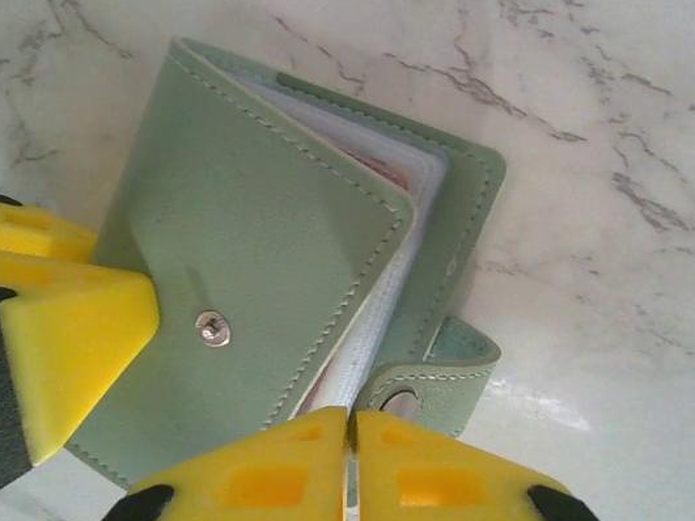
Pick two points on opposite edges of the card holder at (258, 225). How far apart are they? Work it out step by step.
True size ≈ 9.5 cm
Edge pixels: (98, 240), (485, 382)
Size in the image = √((485 − 98)² + (382 − 240)²) = 412 px
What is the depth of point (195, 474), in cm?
6.6
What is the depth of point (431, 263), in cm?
11.1
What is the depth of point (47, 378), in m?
0.094
